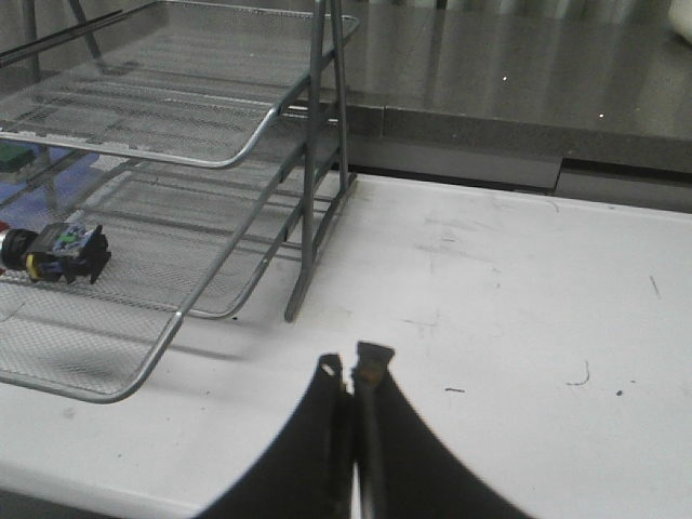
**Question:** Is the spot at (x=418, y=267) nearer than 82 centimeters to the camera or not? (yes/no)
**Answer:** Yes

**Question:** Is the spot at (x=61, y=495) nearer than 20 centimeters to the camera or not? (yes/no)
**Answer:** No

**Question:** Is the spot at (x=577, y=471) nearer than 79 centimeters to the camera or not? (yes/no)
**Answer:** Yes

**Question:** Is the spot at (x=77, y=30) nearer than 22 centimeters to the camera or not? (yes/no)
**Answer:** No

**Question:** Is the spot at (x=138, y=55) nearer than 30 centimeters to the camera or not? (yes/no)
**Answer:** No

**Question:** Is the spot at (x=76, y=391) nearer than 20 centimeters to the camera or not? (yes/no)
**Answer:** No

